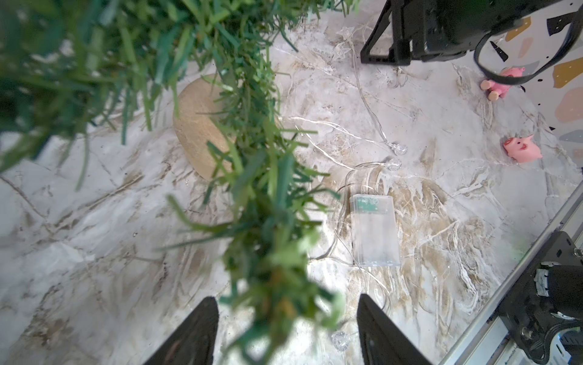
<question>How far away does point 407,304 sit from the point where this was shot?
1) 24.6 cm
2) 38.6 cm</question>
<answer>1) 24.6 cm</answer>
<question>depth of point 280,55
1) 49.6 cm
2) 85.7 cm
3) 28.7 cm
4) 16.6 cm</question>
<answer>3) 28.7 cm</answer>
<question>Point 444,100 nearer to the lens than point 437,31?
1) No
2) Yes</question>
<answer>1) No</answer>
